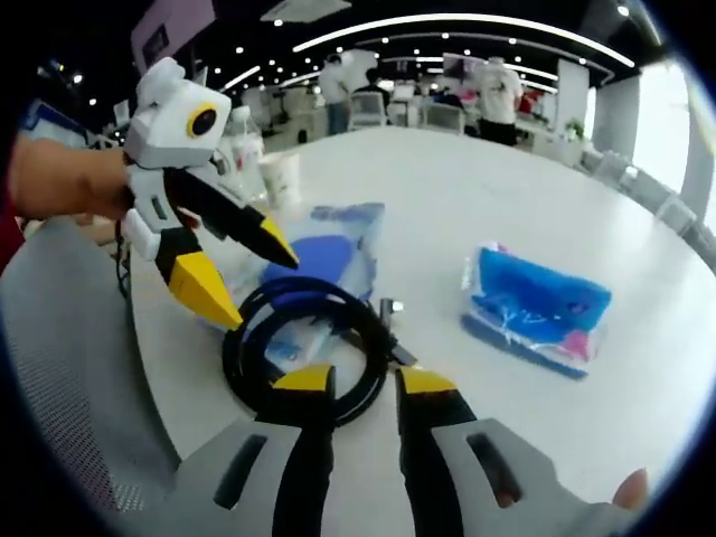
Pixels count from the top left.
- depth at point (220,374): 15 cm
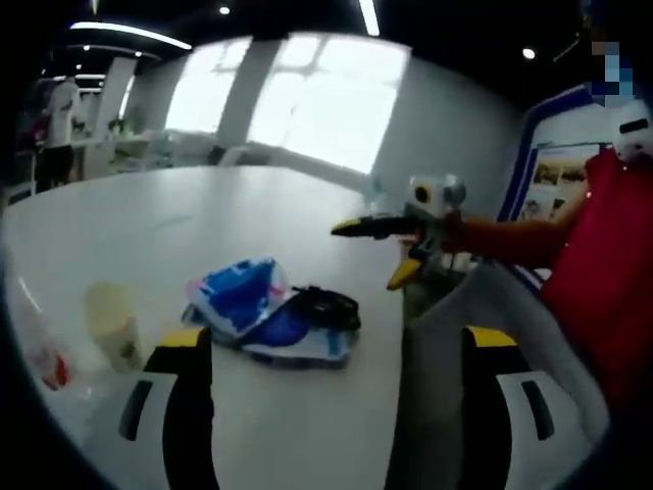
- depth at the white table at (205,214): 52 cm
